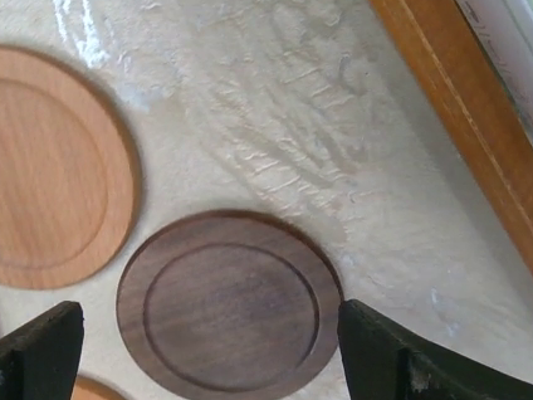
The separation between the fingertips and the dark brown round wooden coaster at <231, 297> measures 0.042 metres.
